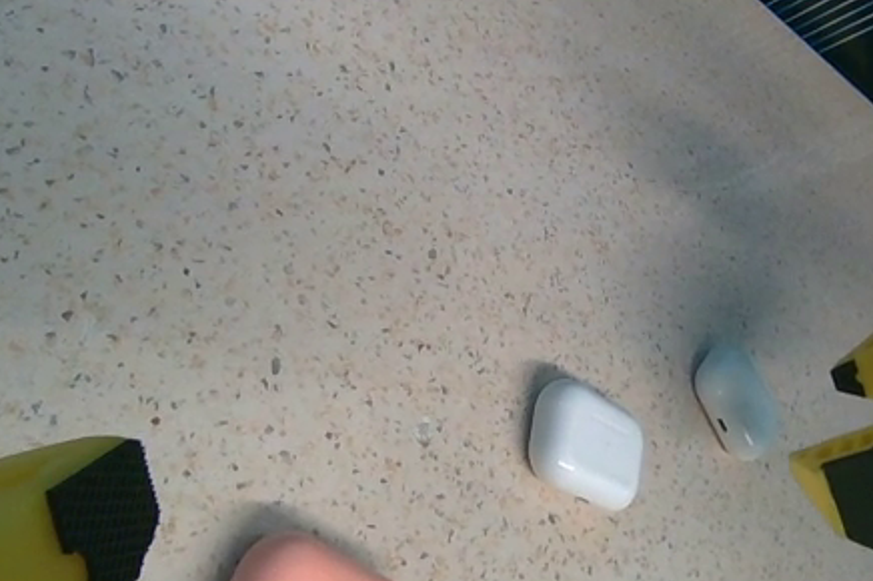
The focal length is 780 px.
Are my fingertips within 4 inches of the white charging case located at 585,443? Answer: nope
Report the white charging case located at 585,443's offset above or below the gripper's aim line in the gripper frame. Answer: down 6.4 inches
